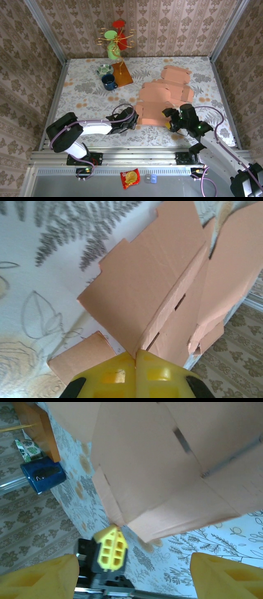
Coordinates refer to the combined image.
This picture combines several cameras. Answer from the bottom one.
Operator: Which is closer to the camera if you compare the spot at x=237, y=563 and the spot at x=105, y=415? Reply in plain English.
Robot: Looking at the spot at x=237, y=563 and the spot at x=105, y=415, what sits nearer the lens is the spot at x=237, y=563.
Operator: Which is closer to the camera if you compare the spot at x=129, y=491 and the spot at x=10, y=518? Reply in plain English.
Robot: Looking at the spot at x=129, y=491 and the spot at x=10, y=518, what sits nearer the lens is the spot at x=129, y=491.
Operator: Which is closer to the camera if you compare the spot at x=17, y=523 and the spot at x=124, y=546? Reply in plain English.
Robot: Looking at the spot at x=17, y=523 and the spot at x=124, y=546, what sits nearer the lens is the spot at x=124, y=546.
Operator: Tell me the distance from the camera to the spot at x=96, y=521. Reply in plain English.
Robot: Along the camera's viewing axis, the spot at x=96, y=521 is 459 millimeters out.
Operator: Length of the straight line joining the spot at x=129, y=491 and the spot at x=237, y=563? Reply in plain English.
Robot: The spot at x=129, y=491 and the spot at x=237, y=563 are 146 millimeters apart.
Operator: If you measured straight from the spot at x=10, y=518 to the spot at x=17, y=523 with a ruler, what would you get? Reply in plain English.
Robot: The distance separating the spot at x=10, y=518 and the spot at x=17, y=523 is roughly 36 millimeters.
